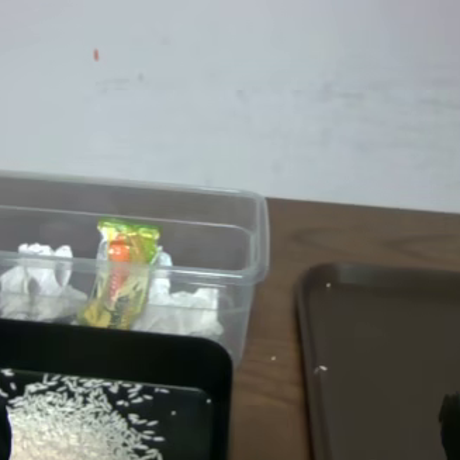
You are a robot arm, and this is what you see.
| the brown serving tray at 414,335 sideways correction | Right by 16.7 cm |
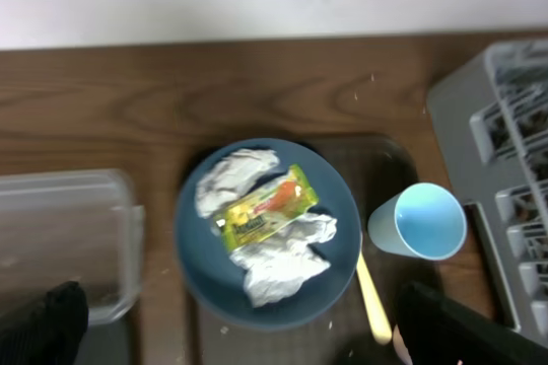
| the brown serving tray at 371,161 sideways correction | Right by 17.5 cm |
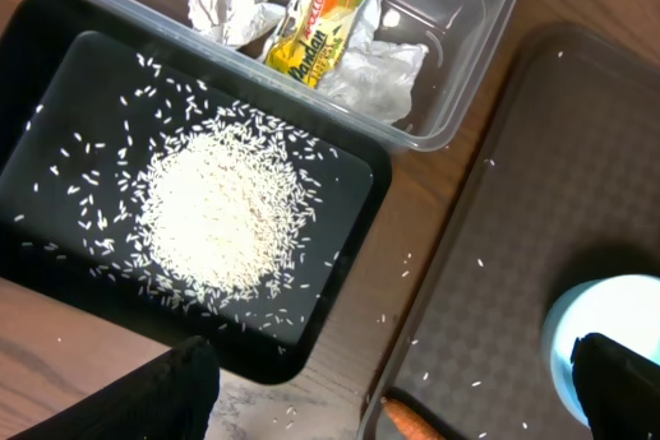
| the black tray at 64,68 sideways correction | Left by 24.7 cm |
